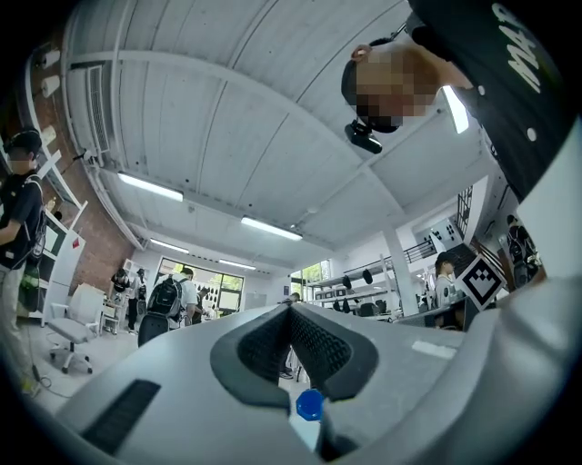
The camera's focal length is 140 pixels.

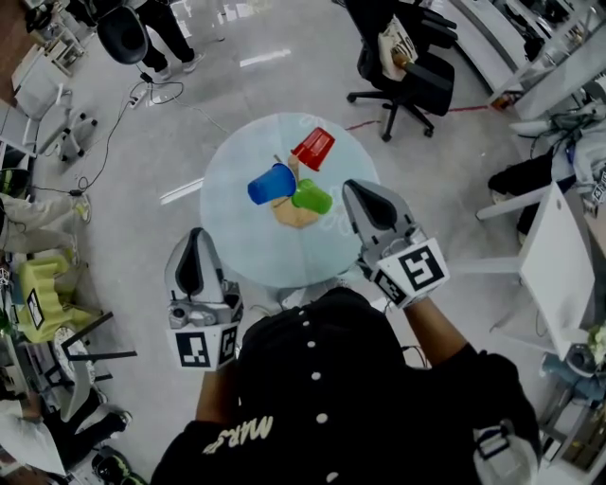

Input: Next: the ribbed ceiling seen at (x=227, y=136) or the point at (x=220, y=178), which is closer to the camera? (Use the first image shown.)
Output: the ribbed ceiling seen at (x=227, y=136)
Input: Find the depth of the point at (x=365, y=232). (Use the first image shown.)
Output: 3.16 m
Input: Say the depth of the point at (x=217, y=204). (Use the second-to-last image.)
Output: 2.40 m
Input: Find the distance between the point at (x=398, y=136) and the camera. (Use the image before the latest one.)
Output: 1.29 m
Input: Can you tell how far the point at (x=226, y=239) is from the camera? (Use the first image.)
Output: 3.68 m
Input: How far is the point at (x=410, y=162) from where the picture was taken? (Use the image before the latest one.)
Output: 1.57 m
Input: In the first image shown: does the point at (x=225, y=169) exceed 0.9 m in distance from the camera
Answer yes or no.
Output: yes
